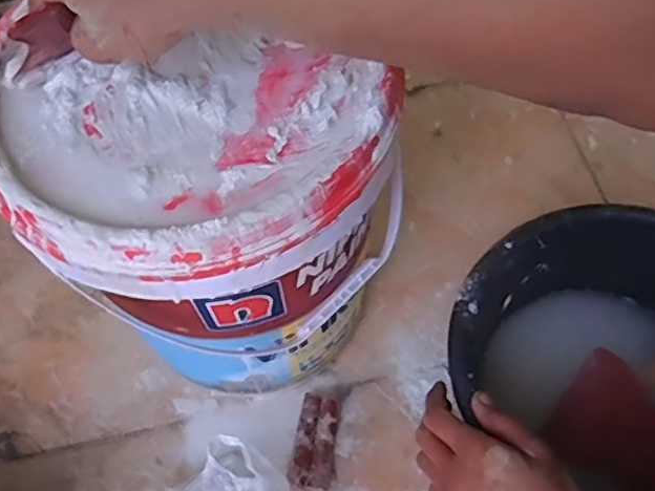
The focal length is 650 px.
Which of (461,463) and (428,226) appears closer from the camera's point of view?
(461,463)

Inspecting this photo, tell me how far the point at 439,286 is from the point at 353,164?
376 mm

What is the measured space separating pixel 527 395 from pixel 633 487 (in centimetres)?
12.0

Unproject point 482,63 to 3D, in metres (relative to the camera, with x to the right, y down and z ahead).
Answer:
(0.072, -0.084, 0.311)

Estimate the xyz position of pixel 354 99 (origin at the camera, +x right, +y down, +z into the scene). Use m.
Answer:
(0.018, -0.101, 0.458)

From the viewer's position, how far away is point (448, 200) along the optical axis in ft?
2.679

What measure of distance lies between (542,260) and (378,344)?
8.28 inches

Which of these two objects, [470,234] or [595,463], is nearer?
[595,463]

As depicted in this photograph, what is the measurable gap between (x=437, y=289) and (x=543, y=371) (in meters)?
0.162

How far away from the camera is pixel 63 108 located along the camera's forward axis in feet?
1.518

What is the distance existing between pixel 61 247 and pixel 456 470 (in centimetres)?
32.6

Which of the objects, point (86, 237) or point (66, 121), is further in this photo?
point (66, 121)

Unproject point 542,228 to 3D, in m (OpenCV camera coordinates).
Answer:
(0.195, -0.015, 0.600)

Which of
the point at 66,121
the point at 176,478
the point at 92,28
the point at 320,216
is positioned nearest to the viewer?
the point at 92,28

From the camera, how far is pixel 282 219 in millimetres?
398

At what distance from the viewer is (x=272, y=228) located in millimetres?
398

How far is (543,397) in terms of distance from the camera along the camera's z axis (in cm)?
63.2

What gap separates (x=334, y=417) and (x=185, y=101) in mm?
364

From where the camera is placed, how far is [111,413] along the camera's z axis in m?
0.708

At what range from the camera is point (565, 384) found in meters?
0.638

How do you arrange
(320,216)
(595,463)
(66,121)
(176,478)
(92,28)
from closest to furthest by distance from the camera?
(92,28), (320,216), (66,121), (595,463), (176,478)

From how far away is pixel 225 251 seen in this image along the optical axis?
0.397 m

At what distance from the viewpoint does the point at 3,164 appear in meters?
0.425
